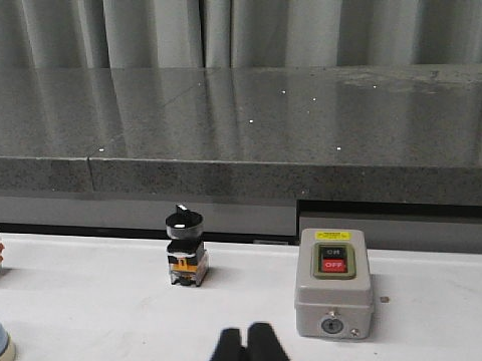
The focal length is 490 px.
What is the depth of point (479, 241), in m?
0.503
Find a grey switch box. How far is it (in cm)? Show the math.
Pixel: (332, 295)
Opposite edges: (296, 283), (370, 283)
Size in the image = 370 - 296 = 74 px
Actual size ~ 5.5 cm
Distance from the camera = focal length * actual size / size in the image = 490 * 5.5 / 74 = 36.4 cm
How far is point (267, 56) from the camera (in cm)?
107.3
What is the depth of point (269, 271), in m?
0.491
